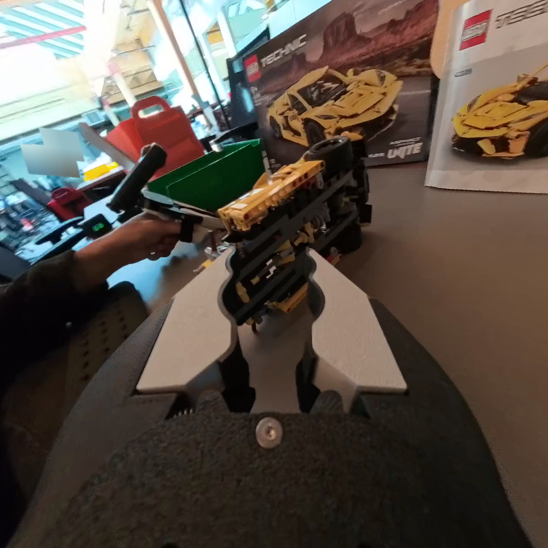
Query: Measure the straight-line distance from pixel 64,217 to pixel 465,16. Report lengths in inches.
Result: 128.2 inches
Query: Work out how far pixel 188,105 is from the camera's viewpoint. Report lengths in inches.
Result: 189.2 inches
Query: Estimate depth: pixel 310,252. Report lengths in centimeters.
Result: 12.8 centimeters
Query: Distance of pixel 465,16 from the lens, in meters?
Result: 0.250 meters
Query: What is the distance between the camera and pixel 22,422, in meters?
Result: 0.251 meters
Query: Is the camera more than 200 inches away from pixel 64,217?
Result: no
